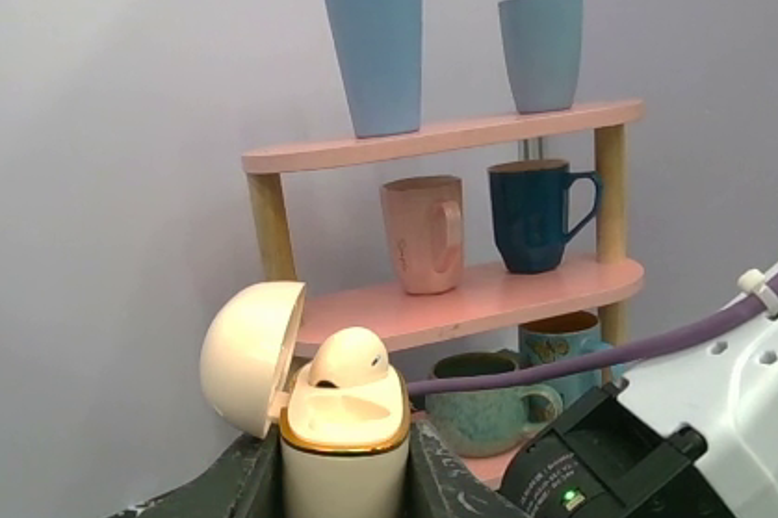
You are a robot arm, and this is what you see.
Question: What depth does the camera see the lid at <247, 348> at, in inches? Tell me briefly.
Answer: The depth of the lid at <247, 348> is 5.1 inches.

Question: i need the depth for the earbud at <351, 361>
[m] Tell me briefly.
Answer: From where the picture was taken, the earbud at <351, 361> is about 0.125 metres away.

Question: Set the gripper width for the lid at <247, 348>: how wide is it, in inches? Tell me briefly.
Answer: Edge to edge, the lid at <247, 348> spans 0.6 inches.

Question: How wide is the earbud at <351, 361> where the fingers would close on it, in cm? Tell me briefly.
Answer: For the earbud at <351, 361>, the width is 1.4 centimetres.

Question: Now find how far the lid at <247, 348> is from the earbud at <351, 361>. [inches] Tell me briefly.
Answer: Going straight from the earbud at <351, 361> to the lid at <247, 348> covers 0.8 inches.

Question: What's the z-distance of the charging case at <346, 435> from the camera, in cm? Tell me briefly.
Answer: From the lens, the charging case at <346, 435> is about 11.6 centimetres away.

